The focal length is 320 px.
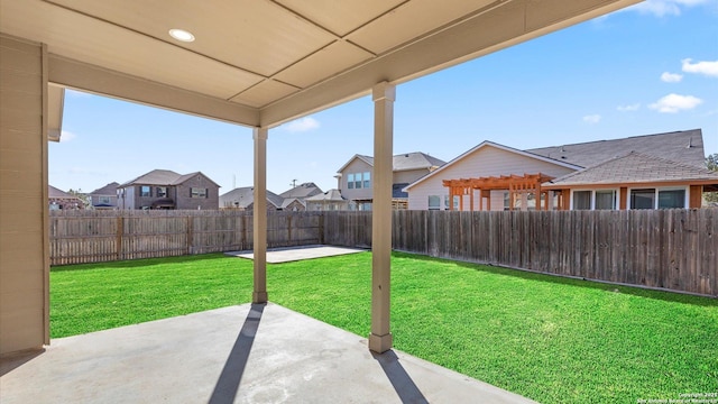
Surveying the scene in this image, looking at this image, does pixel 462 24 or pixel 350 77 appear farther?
pixel 350 77

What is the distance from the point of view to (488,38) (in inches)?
91.4

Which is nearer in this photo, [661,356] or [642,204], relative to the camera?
[661,356]

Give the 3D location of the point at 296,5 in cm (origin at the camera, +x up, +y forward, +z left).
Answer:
(135, 220, 43)

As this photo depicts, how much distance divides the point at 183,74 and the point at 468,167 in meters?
13.2

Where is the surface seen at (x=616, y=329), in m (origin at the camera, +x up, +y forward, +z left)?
(-1.57, 3.96, -3.18)

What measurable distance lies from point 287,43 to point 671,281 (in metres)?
7.77

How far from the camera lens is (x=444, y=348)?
3359 millimetres

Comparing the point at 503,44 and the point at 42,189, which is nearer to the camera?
the point at 503,44

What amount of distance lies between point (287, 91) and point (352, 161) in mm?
19863

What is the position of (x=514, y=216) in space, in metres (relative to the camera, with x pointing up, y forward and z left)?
(-0.37, 8.43, -4.09)

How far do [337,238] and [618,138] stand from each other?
12.5 meters

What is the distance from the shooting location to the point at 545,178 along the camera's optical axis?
11.2 m

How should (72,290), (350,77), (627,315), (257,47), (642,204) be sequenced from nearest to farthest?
(257,47) → (350,77) → (627,315) → (72,290) → (642,204)

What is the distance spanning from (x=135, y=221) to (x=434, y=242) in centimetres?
936

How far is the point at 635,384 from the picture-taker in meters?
2.67

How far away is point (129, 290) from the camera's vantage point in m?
5.88

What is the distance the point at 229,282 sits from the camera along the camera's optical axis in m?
6.54

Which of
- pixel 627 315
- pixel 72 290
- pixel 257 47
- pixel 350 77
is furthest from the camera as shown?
pixel 72 290

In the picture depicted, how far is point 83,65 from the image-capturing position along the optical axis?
3.28 m

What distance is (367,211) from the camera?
42.4ft

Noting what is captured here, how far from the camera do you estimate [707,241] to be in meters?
5.65

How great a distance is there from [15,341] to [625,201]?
13.0 meters
